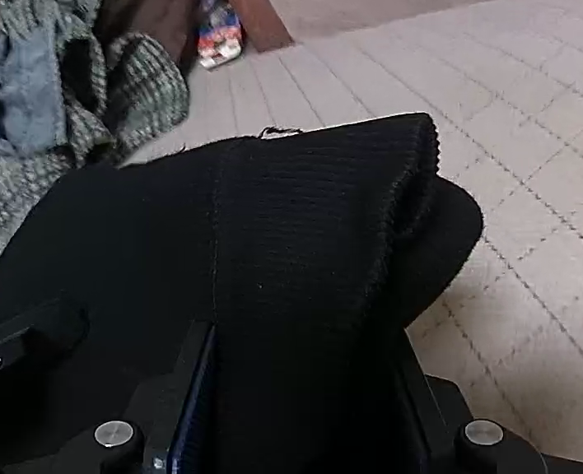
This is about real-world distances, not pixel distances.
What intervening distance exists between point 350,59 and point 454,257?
0.378 meters

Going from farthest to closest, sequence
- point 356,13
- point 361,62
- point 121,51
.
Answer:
1. point 121,51
2. point 356,13
3. point 361,62

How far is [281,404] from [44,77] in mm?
521

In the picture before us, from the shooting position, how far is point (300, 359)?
0.093m

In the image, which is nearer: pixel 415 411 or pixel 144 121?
pixel 415 411

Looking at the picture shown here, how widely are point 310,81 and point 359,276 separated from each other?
15.07 inches

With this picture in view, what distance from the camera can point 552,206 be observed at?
0.214 meters

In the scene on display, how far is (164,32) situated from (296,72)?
223 mm

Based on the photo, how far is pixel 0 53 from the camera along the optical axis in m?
0.561

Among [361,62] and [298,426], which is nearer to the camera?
[298,426]

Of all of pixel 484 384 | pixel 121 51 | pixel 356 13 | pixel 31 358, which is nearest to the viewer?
pixel 31 358

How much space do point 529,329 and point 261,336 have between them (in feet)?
0.435

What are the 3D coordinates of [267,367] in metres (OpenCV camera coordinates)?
(-0.005, 0.025, 0.096)

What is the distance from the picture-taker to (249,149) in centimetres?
11.6

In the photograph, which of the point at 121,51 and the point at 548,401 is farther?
the point at 121,51

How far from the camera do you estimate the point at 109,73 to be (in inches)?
22.26

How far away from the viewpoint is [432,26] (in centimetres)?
40.3

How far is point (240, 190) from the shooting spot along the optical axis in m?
0.111

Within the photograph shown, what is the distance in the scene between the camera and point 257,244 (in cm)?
10.4

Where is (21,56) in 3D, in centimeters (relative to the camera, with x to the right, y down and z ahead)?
(-32.0, -21.0, 51.2)

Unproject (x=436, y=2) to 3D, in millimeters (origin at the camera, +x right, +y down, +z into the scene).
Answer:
(143, -227, 444)

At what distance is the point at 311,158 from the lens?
0.345ft

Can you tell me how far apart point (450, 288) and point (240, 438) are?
0.150 m
